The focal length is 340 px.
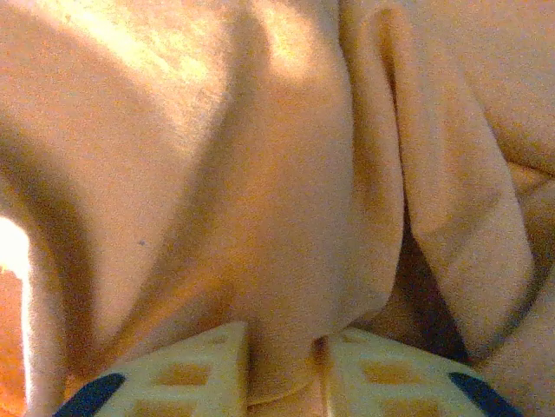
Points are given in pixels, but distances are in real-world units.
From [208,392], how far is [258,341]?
0.028 metres

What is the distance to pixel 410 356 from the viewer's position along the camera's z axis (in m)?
0.070

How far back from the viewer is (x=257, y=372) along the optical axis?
0.276 feet

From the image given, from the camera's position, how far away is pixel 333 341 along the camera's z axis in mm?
77

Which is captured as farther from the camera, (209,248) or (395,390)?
(209,248)

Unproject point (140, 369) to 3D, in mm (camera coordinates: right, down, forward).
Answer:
(-27, 31, 66)

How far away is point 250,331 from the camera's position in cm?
8.7

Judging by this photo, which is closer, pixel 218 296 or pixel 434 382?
pixel 434 382

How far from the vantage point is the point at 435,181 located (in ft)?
0.277

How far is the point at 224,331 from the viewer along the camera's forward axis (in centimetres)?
8.3

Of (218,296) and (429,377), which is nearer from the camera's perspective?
(429,377)

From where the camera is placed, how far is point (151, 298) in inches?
3.53

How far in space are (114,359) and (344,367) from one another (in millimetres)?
65

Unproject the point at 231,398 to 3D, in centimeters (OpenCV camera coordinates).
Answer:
(-0.9, 3.7, 6.7)

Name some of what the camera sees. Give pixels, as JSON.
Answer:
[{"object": "shirt", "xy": [277, 261]}]

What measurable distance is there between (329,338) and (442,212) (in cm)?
4.2

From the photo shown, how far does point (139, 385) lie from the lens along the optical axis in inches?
2.40

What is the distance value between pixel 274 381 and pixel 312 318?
1.9cm
